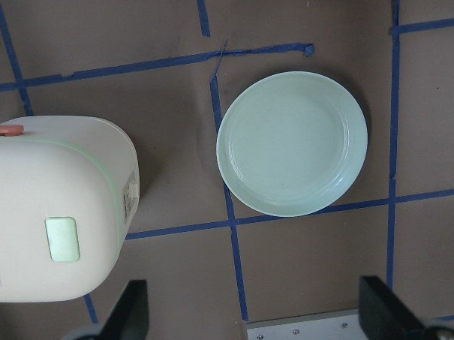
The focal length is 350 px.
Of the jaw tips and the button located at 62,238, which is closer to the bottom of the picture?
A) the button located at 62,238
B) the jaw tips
B
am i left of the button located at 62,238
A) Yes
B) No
B
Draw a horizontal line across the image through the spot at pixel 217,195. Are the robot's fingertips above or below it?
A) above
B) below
B
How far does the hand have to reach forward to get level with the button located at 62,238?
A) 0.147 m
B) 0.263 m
A
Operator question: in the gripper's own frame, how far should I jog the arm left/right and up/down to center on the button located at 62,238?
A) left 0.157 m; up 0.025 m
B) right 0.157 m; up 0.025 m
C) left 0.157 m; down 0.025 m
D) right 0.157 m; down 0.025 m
C
